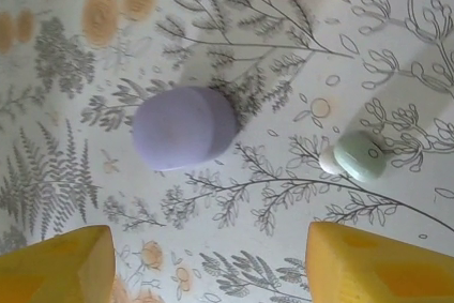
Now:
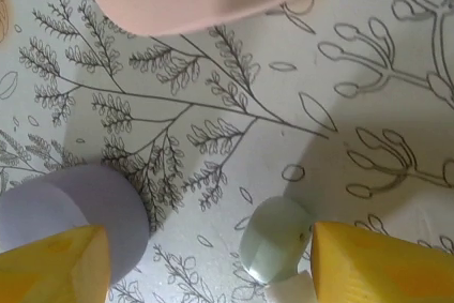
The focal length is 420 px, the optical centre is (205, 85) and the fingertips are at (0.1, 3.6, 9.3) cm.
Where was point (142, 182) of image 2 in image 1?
[234, 100]
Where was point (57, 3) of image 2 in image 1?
out of view
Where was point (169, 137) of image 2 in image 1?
[257, 68]
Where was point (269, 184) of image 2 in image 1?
[318, 89]
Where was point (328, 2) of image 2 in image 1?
out of view
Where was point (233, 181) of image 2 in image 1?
[296, 90]
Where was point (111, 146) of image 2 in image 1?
[216, 79]
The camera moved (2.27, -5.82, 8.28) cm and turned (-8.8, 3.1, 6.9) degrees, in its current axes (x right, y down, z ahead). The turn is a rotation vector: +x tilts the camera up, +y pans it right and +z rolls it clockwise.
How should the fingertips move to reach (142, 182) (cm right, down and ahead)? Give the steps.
Match in image 1: (234, 100)
Lens distortion: small
With the camera's turn undone = (234, 100) rotated by (8.8, -3.1, -6.9) degrees = (209, 33)
Parallax in y = 33 − 182 = -149 px
Pixels from centre = 33 − 85 = -52 px
Depth = (focal length × move down − pixels from centre × move ahead) ÷ parallax = (420 × (-5.82) − (-52) × 8.28) ÷ (-149) = (-2444.4 − (-430.56)) ÷ (-149) = -2013.84 ÷ (-149) = 13.5 cm
Right of the camera = (x − centre x) × depth ÷ focal length = (142 − 205) × 13.5 ÷ 420 = -2.0 cm
Down from the camera = (y − centre y) × depth ÷ focal length = (182 − 85) × 13.5 ÷ 420 = 3.1 cm
Offset = (right, down, depth) − fingertips = (-2.0, 3.1, 13.5) − (0.1, 3.6, 9.3) = (-2.1, -0.5, 4.2) cm
Would the fingertips close on that exact spot? no
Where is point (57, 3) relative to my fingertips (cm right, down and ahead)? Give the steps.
Match in image 1: out of view, so can't triangulate
Depth by eye ≈ 14.4 cm
Right of the camera = (x − centre x) × depth ÷ focal length = (57 − 205) × 14.4 ÷ 420 = -5.1 cm
Down from the camera = (y − centre y) × depth ÷ focal length = (3 − 85) × 14.4 ÷ 420 = -2.8 cm
Offset = (right, down, depth) − fingertips = (-5.1, -2.8, 14.4) − (0.1, 3.6, 9.3) = (-5.2, -6.4, 5.1) cm
Would the fingertips close on that exact spot? no
